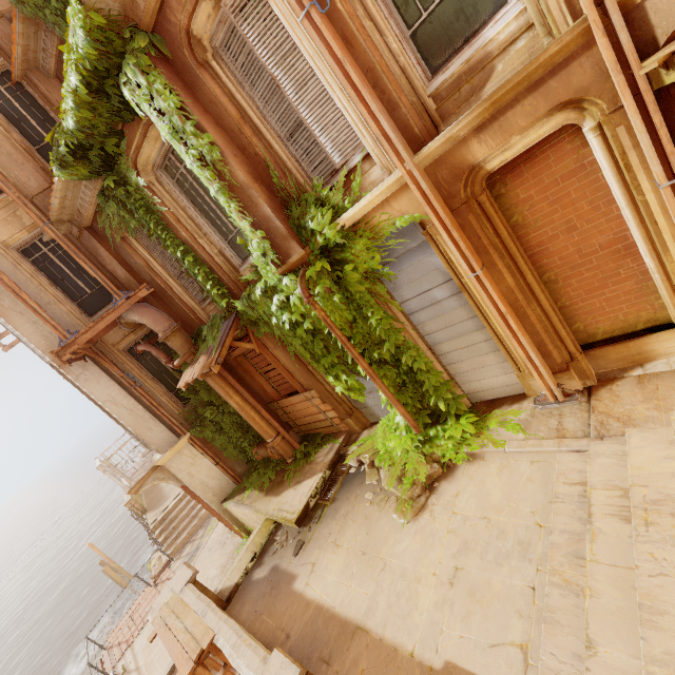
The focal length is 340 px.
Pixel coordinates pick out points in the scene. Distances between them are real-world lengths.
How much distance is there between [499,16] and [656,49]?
1.57 metres

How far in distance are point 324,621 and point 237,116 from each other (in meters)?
8.32

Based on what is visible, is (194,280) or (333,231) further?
(194,280)

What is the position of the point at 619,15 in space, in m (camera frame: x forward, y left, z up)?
(3.03, -2.53, 2.89)

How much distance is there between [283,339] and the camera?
806cm

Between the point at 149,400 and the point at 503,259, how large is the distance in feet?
34.2

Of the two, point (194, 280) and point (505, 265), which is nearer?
point (505, 265)

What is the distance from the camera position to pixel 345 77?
4227 mm

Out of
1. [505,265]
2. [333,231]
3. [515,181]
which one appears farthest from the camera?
[333,231]

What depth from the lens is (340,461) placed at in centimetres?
884

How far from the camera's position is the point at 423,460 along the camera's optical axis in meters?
6.56

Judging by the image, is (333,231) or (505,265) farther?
(333,231)

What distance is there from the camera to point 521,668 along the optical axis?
11.8ft

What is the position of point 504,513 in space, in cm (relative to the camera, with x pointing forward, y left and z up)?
(500, -248, -260)

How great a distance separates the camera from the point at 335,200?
218 inches

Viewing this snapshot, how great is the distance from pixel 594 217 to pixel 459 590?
5.36m

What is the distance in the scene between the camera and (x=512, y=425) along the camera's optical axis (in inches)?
238

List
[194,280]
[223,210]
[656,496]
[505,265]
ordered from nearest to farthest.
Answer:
[656,496] → [505,265] → [223,210] → [194,280]

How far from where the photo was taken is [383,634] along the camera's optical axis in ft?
15.7

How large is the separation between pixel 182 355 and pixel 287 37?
6903 mm

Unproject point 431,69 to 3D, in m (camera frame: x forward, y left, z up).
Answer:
(4.37, -1.22, 3.48)

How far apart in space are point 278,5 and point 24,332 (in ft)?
33.1

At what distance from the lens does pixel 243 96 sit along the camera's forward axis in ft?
17.8
